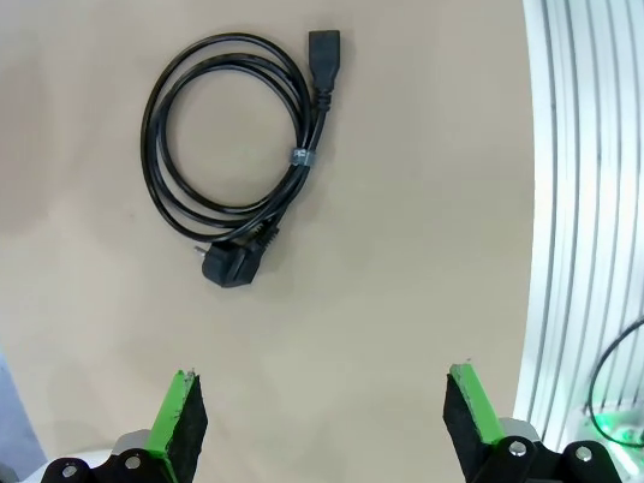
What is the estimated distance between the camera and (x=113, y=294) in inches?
15.52

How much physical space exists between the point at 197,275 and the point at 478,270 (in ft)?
0.793

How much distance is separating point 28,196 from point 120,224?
4.97 inches

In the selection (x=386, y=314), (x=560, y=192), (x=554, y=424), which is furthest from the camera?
(x=554, y=424)

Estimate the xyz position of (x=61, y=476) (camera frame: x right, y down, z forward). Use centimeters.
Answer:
(-6.4, 5.6, 8.2)

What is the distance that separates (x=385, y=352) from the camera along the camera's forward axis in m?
0.369

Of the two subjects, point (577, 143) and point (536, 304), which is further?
point (536, 304)

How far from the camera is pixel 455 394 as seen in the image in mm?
121

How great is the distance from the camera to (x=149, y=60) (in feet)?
1.103

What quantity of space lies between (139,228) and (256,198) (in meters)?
0.116

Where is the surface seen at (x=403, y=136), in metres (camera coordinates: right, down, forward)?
(0.062, -0.081, 0.325)

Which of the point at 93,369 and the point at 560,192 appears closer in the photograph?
the point at 93,369

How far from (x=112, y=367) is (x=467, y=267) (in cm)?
37.0

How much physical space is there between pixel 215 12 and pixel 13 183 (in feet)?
0.916

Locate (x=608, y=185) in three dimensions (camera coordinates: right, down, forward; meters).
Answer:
(0.340, -0.071, 0.439)

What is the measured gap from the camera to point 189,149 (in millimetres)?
350

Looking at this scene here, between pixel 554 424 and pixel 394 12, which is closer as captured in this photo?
pixel 394 12

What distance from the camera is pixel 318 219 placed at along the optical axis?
0.349 meters

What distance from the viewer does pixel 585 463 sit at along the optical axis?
7.9 cm

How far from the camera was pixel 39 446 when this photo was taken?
5.670 ft

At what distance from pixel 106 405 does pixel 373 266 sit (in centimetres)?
34.4

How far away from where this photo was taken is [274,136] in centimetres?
33.8

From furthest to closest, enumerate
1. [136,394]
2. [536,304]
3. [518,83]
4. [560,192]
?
[536,304]
[560,192]
[136,394]
[518,83]
